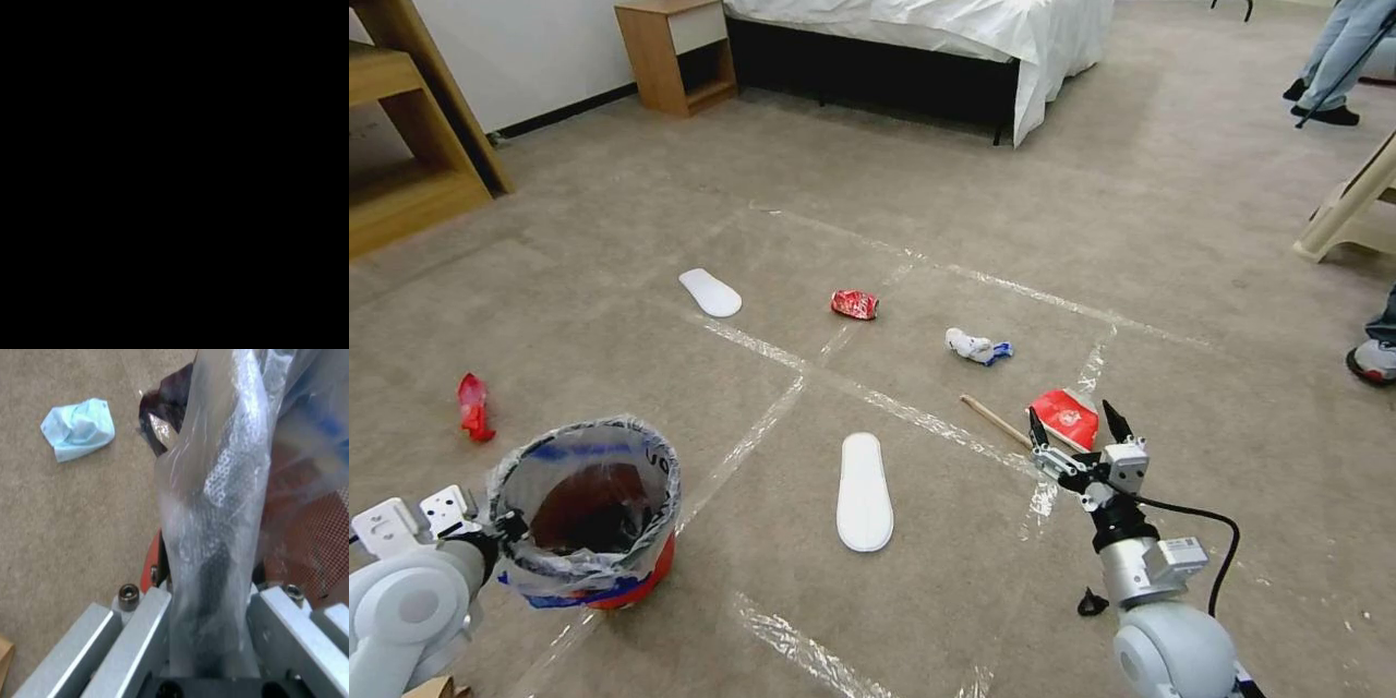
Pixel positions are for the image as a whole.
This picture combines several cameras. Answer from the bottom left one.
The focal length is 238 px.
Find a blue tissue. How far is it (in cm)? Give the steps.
Position in the image: (78, 429)
Edge pixels: (45, 438), (112, 419)
Span in pixels = √((112 - 45)² + (438 - 419)²) = 70 px
Actual span ≈ 12.3 cm
Depth = focal length × actual span / span in pixels = 238 × 12.3 / 70 = 41.8 cm
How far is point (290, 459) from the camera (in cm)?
16.5
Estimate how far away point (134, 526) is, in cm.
41.0
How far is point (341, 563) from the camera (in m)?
0.19
